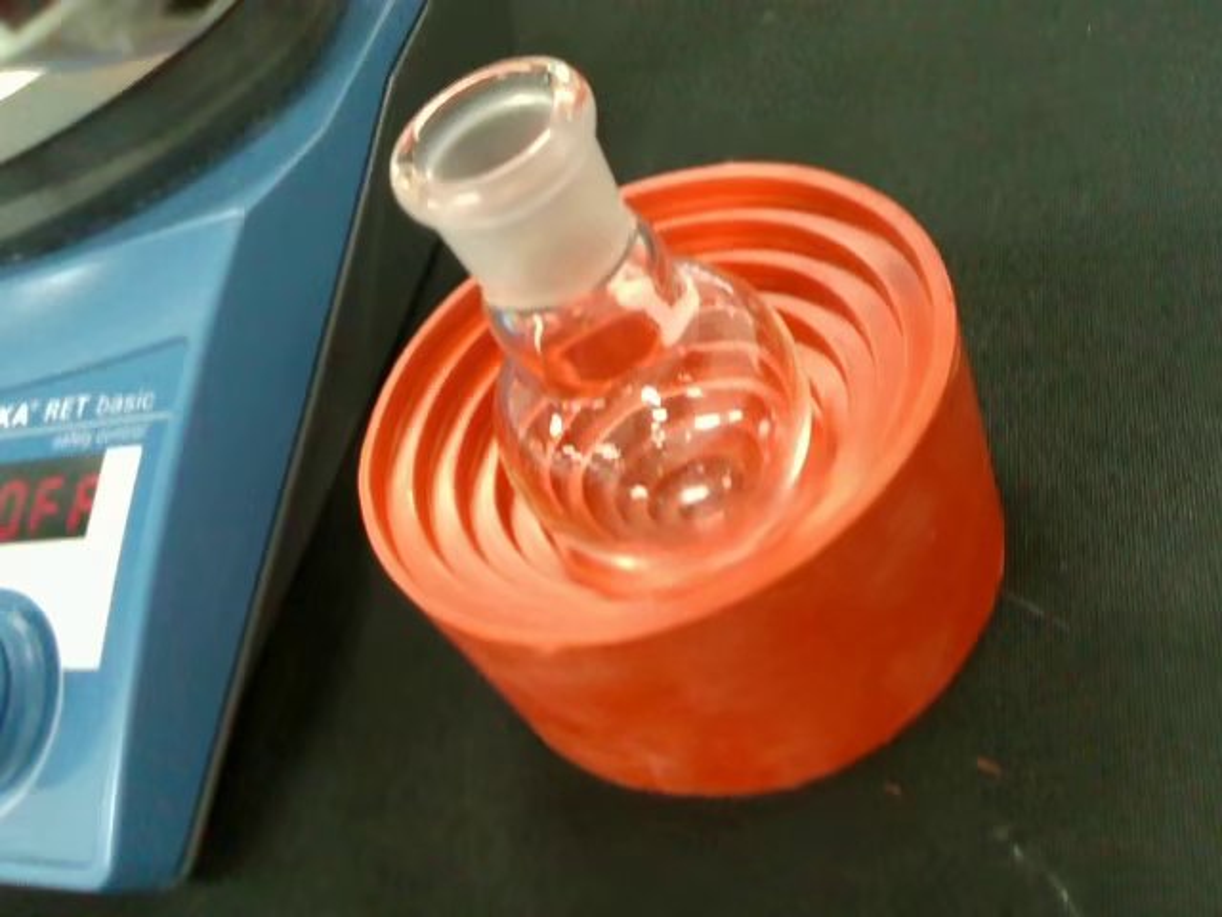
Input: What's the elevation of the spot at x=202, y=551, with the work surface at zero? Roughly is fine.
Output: 4cm
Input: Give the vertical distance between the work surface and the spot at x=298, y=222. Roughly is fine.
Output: 5cm
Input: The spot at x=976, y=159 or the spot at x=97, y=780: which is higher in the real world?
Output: the spot at x=97, y=780
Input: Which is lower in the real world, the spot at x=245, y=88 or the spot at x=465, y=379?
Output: the spot at x=465, y=379
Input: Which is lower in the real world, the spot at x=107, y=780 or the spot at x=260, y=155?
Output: the spot at x=107, y=780
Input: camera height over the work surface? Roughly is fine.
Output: 16cm
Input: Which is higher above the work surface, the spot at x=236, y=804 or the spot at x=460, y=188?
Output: the spot at x=460, y=188
